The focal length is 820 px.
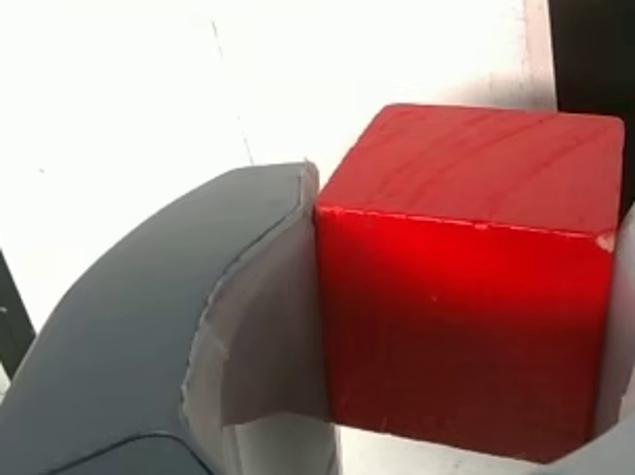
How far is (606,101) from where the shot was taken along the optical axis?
185 mm

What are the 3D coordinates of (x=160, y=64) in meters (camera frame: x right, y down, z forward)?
(-0.040, -0.045, 0.212)

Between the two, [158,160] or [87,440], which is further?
[158,160]

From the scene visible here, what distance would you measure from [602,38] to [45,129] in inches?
5.86

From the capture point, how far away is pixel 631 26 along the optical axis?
0.578 ft

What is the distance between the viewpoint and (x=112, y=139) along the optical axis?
22.7 cm

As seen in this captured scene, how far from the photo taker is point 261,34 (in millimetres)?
201

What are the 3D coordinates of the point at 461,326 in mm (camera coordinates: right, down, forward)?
(19, 12, 109)

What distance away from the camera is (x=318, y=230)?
11.0 cm

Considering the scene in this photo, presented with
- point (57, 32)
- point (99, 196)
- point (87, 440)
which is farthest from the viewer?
point (99, 196)

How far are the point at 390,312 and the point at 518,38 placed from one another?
0.097m

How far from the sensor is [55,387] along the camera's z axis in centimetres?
8.1

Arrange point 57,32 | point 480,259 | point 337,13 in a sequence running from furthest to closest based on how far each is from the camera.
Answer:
point 57,32 → point 337,13 → point 480,259

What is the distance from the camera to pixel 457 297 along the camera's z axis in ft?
0.352

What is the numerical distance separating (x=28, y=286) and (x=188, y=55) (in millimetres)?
100

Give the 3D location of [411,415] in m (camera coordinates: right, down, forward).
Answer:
(0.014, 0.026, 0.118)

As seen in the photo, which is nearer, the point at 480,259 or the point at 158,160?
the point at 480,259

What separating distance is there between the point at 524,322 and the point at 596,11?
0.323 feet

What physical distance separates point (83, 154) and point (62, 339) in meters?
0.153

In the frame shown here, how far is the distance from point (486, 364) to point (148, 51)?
0.137 metres

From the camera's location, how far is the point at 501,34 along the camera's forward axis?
0.607 feet

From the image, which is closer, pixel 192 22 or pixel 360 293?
pixel 360 293

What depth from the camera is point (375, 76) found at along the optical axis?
0.198m
